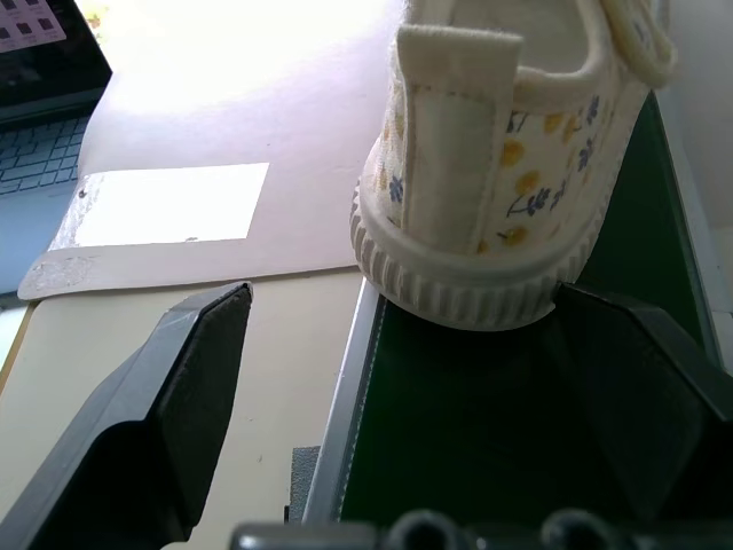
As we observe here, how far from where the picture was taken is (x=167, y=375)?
63 mm

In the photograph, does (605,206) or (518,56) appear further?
(605,206)

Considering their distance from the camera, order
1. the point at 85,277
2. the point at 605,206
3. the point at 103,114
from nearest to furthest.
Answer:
1. the point at 605,206
2. the point at 85,277
3. the point at 103,114

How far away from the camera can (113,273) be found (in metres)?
0.220

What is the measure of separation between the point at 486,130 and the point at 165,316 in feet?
0.201

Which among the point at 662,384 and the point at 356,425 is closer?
the point at 662,384

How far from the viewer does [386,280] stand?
0.333 feet

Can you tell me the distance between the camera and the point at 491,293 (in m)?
0.094

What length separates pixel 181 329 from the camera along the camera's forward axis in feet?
0.237

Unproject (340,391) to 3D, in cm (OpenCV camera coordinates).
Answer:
(-0.6, 2.6, 10.3)

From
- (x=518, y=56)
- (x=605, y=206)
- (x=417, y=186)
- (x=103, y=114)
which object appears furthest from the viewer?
(x=103, y=114)

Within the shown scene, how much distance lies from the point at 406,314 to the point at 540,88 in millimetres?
60

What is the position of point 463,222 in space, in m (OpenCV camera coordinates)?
(0.018, -0.010, 0.086)

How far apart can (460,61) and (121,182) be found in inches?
9.66

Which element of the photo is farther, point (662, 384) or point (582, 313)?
point (582, 313)

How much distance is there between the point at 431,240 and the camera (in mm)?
92

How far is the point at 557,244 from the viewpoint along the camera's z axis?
0.095 m

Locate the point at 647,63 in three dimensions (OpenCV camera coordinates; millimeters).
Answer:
(52, -39, 82)

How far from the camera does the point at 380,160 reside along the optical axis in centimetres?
10.1

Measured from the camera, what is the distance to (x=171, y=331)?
7.2cm

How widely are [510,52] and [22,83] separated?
0.542 metres

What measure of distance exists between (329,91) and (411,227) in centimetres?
21.3

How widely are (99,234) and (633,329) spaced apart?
246mm
